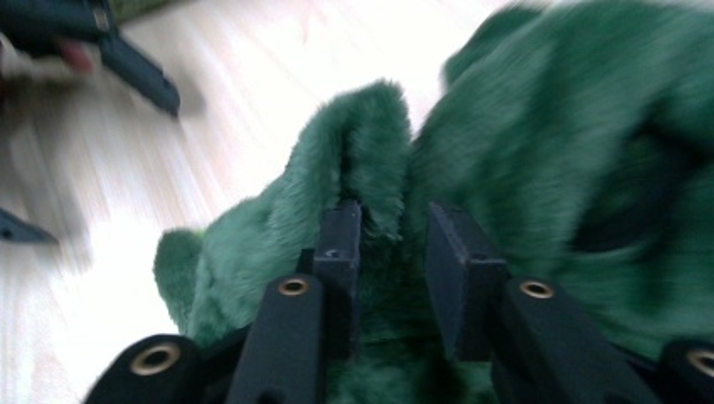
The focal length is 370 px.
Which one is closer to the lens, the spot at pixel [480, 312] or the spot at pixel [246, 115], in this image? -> the spot at pixel [480, 312]
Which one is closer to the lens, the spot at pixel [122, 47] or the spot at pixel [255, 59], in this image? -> the spot at pixel [122, 47]
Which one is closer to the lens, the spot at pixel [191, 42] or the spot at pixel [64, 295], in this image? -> the spot at pixel [64, 295]
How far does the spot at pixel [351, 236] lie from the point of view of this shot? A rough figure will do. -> 8 centimeters
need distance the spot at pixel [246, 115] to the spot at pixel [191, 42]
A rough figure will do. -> 8 centimeters
